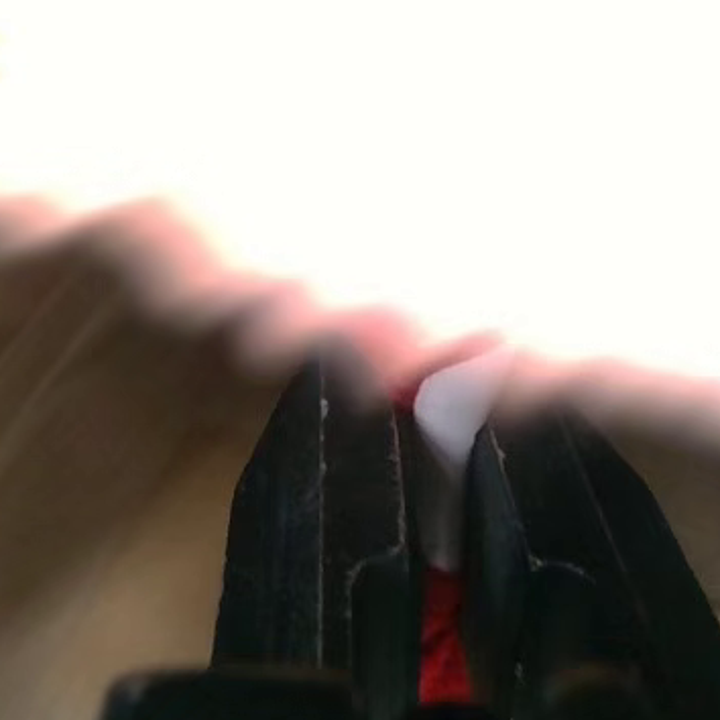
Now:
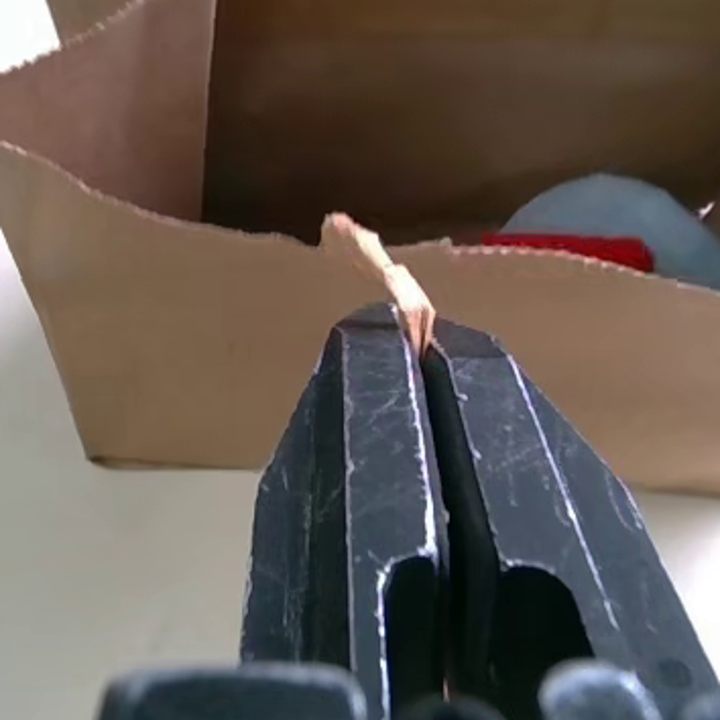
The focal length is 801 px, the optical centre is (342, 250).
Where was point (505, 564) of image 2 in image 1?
on the gripper
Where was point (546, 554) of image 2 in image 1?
on the gripper
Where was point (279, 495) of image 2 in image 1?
on the gripper
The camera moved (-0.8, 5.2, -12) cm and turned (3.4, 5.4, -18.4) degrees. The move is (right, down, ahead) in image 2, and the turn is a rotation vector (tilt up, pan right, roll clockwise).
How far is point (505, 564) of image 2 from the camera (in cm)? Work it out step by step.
Match in image 1: it moves with the camera, so can't triangulate
Depth ≈ 5.7 cm
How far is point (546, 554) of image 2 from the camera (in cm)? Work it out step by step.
Match in image 1: it moves with the camera, so can't triangulate
Depth ≈ 5.8 cm
